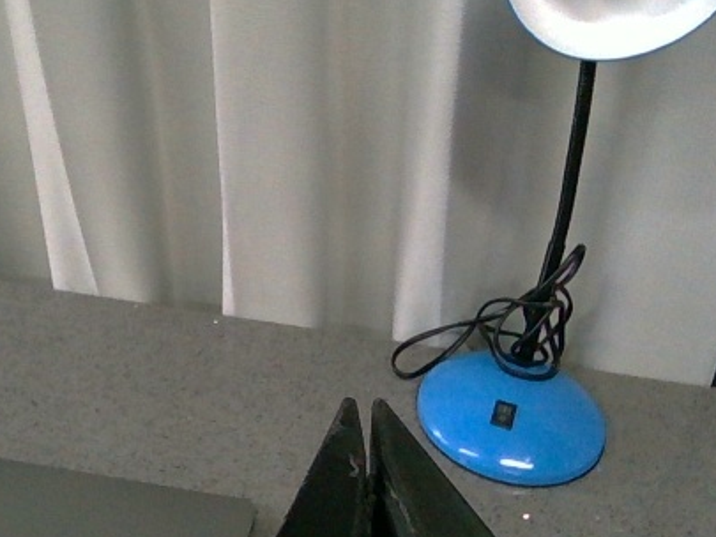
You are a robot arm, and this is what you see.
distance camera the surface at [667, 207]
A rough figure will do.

The surface at [667, 207] has a depth from the camera of 55 cm.

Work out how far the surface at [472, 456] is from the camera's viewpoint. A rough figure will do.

The distance from the camera to the surface at [472, 456] is 51 cm.

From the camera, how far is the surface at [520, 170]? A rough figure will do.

From the viewpoint of this photo, the surface at [520, 170] is 56 cm away.

